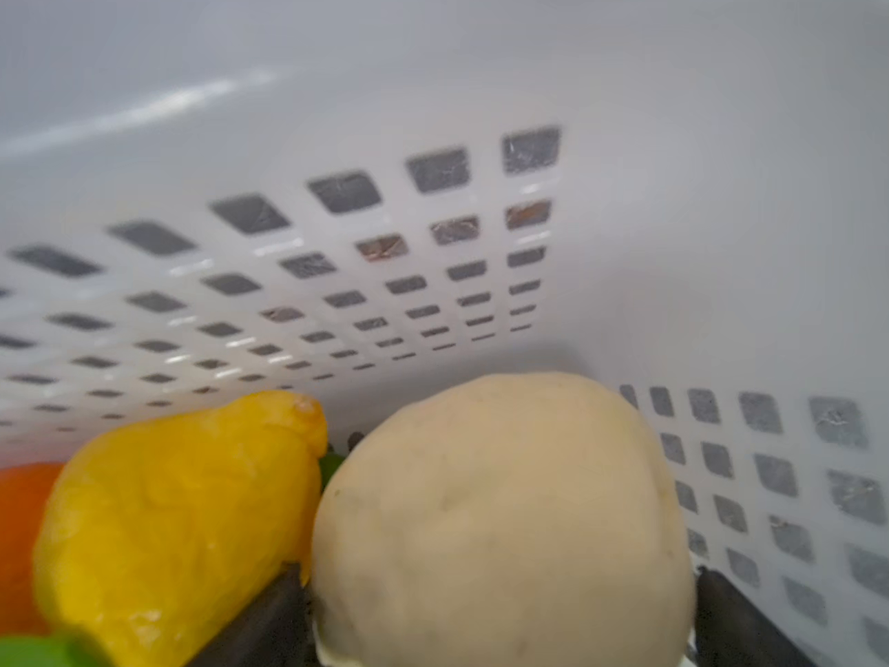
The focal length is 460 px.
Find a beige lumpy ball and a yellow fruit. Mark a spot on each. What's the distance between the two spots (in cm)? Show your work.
Beige lumpy ball: pixel (498, 614), depth ≈ 7.5 cm
Yellow fruit: pixel (181, 508), depth ≈ 8.6 cm
Gap in the image plane ≈ 6.0 cm
Depth gap = 8.6 - 7.5 = 1.1 cm
Straight-line distance = sqrt(gap in the image plane^2 + depth gap^2) = sqrt(6.0^2 + 1.1^2) = 6.1 cm
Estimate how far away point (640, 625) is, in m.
0.08
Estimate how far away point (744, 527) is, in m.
0.10
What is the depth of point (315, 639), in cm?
9.0
